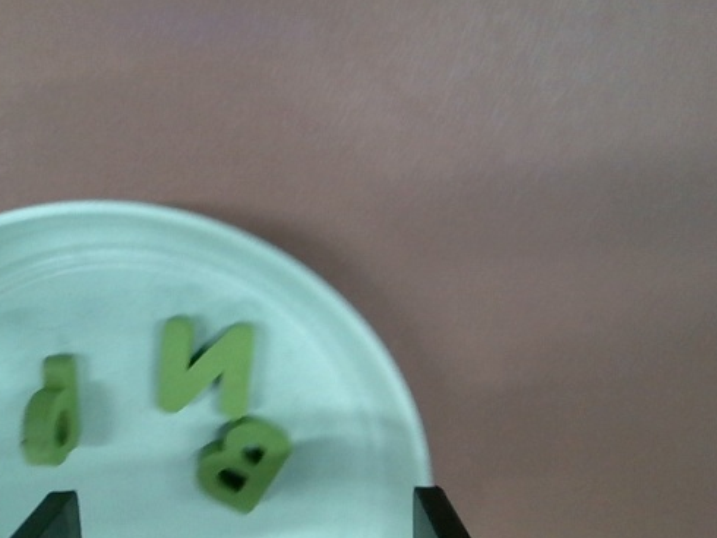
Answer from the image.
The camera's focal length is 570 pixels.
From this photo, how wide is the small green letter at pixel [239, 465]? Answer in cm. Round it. About 2 centimeters across.
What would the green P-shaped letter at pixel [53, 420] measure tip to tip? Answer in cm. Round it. 3 centimeters, roughly.
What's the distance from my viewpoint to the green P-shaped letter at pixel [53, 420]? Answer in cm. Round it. Roughly 17 centimeters from the viewpoint.
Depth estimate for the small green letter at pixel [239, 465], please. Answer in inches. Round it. About 7 inches from the camera.
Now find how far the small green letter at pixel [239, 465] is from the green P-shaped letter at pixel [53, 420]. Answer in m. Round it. Estimated: 0.06 meters.
